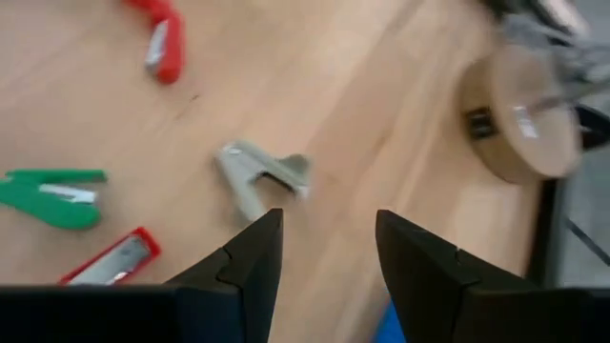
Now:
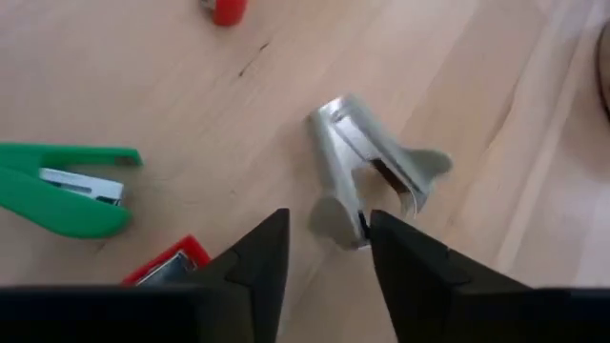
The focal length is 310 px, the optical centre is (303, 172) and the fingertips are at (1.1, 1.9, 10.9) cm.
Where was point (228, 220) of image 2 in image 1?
[170, 216]
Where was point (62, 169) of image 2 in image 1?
[54, 184]
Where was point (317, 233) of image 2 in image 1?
[229, 224]
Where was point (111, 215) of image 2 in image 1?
[88, 214]
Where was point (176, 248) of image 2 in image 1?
[132, 234]
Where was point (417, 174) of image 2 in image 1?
[294, 175]
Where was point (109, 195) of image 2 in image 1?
[86, 200]
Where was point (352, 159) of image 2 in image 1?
[247, 176]
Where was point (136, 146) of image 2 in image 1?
[105, 167]
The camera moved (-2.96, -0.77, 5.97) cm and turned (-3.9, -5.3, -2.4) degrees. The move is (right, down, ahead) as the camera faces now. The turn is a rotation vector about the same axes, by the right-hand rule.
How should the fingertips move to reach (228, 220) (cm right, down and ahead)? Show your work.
In image 1: (170, 216)
Lens distortion: small
Without the rotation = (170, 216) rotated by (3.9, 5.3, 2.4) degrees = (202, 189)
Parallax in y = 189 - 220 = -31 px
Pixels from centre = 189 - 172 = 17 px
Depth = (focal length * move down - pixels from centre * move ahead) / parallax = (310 * (-0.77) - 17 * 5.97) / (-31) = (-238.7 - 101.49) / (-31) = -340.19 / (-31) = 11.0 cm
Right of the camera = (x - centre x) * depth / focal length = (228 - 303) * 11.0 / 310 = -2.7 cm
Down from the camera = (y - centre y) * depth / focal length = (220 - 172) * 11.0 / 310 = 1.7 cm
Offset = (right, down, depth) - fingertips = (-2.7, 1.7, 11.0) - (1.1, 1.9, 10.9) = (-3.8, -0.2, 0.1) cm
Would closing now pinch that exact spot? maybe
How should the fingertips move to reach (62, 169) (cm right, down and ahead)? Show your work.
In image 1: (54, 184)
Lens distortion: small
Without the rotation = (54, 184) rotated by (3.9, 5.3, 2.4) degrees = (98, 154)
Parallax in x = 98 - 62 = 36 px
Pixels from centre = 98 - 303 = -205 px
Depth = (focal length * move right - pixels from centre * move ahead) / parallax = (310 * (-2.96) - (-205) * 5.97) / 36 = (-917.6 - (-1223.85)) / 36 = 306.25 / 36 = 8.5 cm
Right of the camera = (x - centre x) * depth / focal length = (62 - 303) * 8.5 / 310 = -6.6 cm
Down from the camera = (y - centre y) * depth / focal length = (169 - 172) * 8.5 / 310 = -0.1 cm
Offset = (right, down, depth) - fingertips = (-6.6, -0.1, 8.5) - (1.1, 1.9, 10.9) = (-7.7, -2.0, -2.4) cm
Would closing now pinch that exact spot? no
